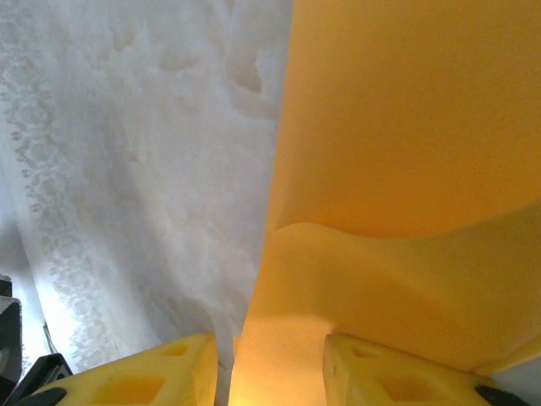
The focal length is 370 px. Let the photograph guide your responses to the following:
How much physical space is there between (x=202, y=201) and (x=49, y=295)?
466mm

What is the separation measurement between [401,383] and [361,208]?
0.035 m

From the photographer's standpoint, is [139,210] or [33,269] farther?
[33,269]

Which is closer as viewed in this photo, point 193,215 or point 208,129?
point 208,129

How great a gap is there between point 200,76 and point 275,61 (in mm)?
32

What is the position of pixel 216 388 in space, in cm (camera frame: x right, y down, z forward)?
(-2.3, 8.1, 15.6)

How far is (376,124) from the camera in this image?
69 millimetres

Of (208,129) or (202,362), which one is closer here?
(202,362)

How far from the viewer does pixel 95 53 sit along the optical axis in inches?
6.38

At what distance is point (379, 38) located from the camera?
65mm

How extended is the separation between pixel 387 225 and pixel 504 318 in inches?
1.00

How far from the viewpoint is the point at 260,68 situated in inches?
3.51

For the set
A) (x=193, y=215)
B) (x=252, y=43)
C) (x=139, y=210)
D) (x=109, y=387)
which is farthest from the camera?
(x=139, y=210)

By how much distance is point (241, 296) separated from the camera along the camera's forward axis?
0.399 feet

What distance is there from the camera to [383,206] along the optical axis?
0.071 meters

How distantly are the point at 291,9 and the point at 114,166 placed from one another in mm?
132

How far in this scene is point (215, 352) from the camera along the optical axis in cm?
9.1

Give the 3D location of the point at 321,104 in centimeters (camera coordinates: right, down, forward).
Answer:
(1.1, -2.1, 7.8)

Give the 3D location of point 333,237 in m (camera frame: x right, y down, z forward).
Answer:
(0.014, 0.008, 0.081)

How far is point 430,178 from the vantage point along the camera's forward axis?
63mm

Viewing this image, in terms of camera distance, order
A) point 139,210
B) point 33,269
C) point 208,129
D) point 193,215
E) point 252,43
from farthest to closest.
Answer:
1. point 33,269
2. point 139,210
3. point 193,215
4. point 208,129
5. point 252,43

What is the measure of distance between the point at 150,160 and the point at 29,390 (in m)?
0.121

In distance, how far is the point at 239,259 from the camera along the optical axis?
0.117 meters
